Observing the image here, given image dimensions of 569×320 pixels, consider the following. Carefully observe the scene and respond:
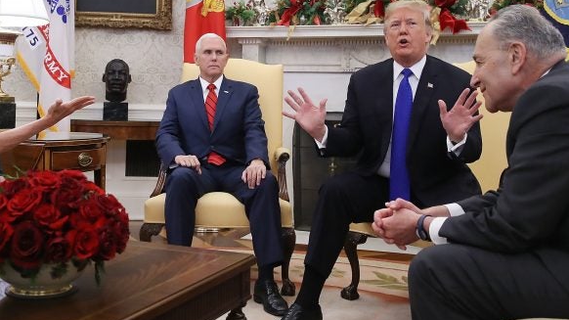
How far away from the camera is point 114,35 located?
17.6 feet

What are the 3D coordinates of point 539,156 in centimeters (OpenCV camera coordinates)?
(59, -1, 148)

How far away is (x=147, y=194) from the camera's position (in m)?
5.47

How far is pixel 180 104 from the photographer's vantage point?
3.62 metres

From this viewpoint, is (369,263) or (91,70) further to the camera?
(91,70)

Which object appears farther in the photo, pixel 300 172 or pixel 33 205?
pixel 300 172

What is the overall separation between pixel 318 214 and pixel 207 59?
128cm

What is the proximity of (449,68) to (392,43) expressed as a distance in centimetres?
31

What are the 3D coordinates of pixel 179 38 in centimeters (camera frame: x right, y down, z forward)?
(-91, -105, 539)

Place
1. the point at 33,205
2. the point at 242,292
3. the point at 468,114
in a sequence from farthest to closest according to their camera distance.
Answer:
the point at 468,114 → the point at 242,292 → the point at 33,205

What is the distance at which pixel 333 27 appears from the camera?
4.69m

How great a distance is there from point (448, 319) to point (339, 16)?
355 cm

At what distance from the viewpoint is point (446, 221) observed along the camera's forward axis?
5.61 ft

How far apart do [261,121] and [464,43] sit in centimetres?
187

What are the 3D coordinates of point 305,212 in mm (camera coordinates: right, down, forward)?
(165, 415, 4984)

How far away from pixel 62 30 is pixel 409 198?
9.55ft

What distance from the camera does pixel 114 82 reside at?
16.5ft

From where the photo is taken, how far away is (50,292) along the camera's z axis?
1.54m

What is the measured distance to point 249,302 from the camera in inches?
126

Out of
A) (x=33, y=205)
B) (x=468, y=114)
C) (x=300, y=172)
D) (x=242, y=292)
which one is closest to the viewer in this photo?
(x=33, y=205)

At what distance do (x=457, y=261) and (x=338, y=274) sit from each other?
2.32 meters

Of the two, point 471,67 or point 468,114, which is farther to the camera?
point 471,67

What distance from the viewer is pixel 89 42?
17.5ft
